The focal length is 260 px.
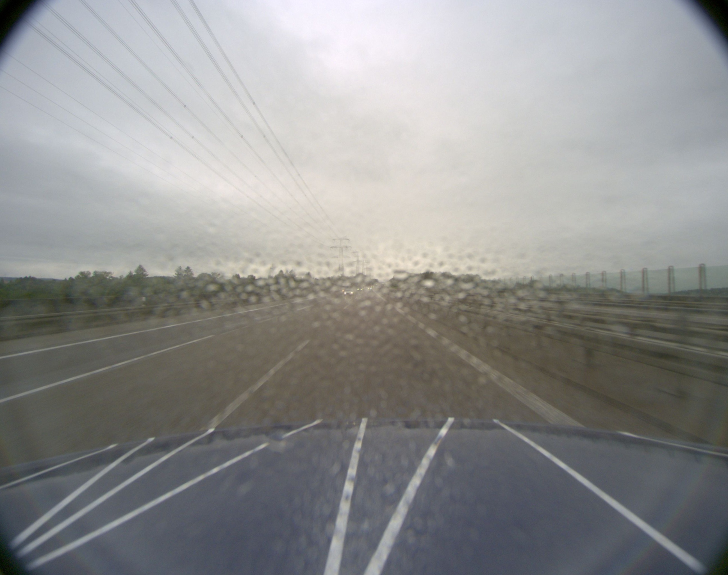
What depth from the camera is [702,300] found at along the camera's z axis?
19.4 m

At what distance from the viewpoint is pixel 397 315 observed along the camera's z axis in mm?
14849

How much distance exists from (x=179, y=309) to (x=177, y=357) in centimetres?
1734

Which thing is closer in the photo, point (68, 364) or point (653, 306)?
point (68, 364)

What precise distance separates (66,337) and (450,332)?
15247mm

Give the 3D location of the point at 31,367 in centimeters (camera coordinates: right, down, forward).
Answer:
(-808, 185, 618)

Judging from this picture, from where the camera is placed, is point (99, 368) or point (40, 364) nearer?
point (99, 368)

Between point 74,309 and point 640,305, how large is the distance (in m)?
41.9

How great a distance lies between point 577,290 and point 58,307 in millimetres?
45227

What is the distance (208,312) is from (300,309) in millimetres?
7474

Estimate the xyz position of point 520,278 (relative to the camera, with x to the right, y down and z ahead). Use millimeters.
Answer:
(26224, -2033, 43350)

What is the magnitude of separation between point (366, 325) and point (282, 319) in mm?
5871

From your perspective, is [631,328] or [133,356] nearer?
[631,328]

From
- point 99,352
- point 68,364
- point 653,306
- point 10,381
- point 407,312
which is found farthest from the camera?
point 653,306

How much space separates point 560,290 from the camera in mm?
33754

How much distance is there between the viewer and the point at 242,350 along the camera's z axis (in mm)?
7242

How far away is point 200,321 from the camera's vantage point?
14.8 meters

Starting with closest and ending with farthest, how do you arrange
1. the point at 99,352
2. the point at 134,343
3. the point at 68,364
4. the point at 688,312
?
the point at 68,364, the point at 99,352, the point at 134,343, the point at 688,312

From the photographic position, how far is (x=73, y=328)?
12.2 metres

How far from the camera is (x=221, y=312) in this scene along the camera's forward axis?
2044cm

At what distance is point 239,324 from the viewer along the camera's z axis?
12.9 meters

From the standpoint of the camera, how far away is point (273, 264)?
40.4m

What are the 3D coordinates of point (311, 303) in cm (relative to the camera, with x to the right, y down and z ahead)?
(-597, 148, 2806)
